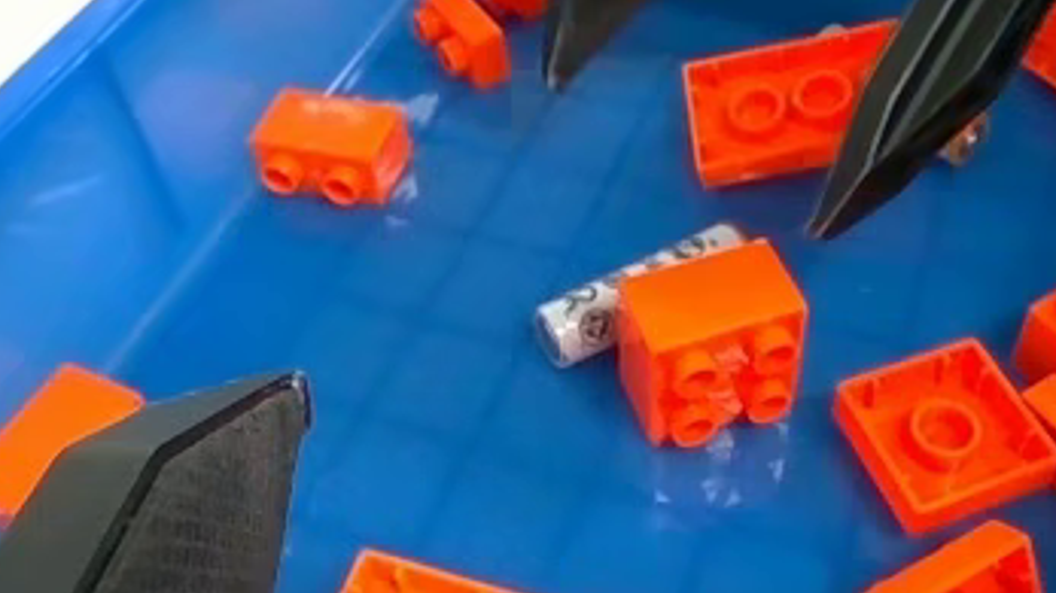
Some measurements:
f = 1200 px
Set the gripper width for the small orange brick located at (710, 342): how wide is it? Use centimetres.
3.4 cm

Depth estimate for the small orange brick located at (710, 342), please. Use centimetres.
20.5 cm

